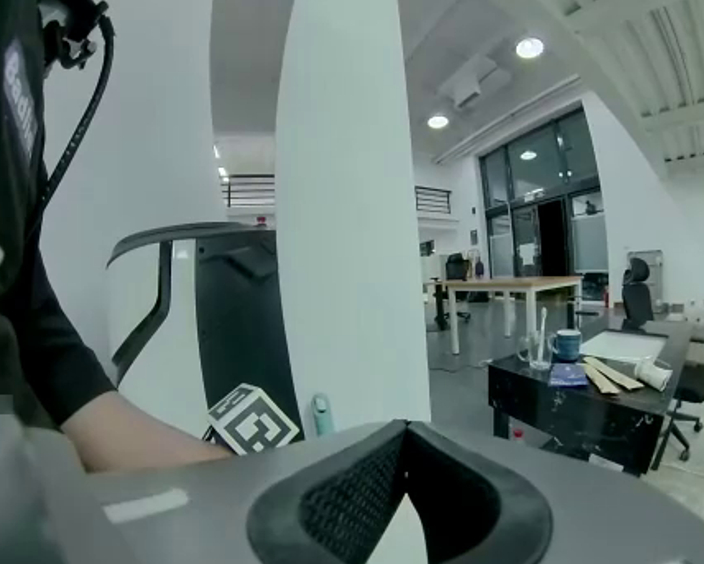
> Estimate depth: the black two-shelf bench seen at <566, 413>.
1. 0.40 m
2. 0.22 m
1
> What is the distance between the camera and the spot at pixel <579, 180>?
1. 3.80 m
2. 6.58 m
1
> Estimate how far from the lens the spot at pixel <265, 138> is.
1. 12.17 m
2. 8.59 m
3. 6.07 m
3
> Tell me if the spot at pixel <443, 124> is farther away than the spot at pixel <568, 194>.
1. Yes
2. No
1
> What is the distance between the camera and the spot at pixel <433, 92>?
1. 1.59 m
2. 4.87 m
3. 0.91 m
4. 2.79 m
2
